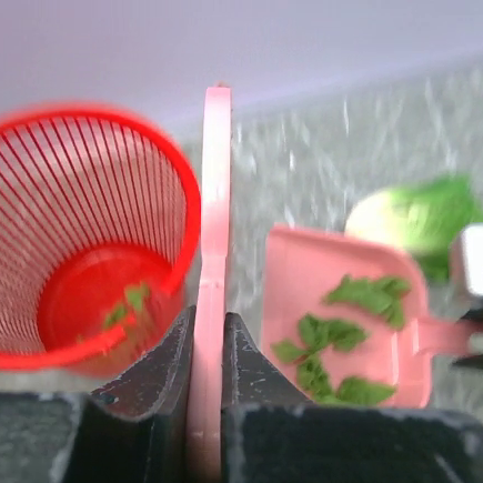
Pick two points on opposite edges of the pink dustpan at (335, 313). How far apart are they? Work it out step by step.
Actual span ≈ 16.3 cm
Edge pixels: (264, 296), (467, 345)
Span in pixels = √((467 - 264)² + (345 - 296)²) = 209 px
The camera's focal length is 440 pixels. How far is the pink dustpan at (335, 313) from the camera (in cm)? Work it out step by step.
Distance = focal length × actual span / span in pixels = 440 × 16.3 / 209 = 34.3 cm
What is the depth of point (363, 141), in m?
0.675
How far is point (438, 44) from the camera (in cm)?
69.8
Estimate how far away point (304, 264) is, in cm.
33.6
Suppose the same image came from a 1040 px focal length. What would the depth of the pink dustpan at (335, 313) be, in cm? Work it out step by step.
Distance = focal length × actual span / span in pixels = 1040 × 16.3 / 209 = 81.1 cm
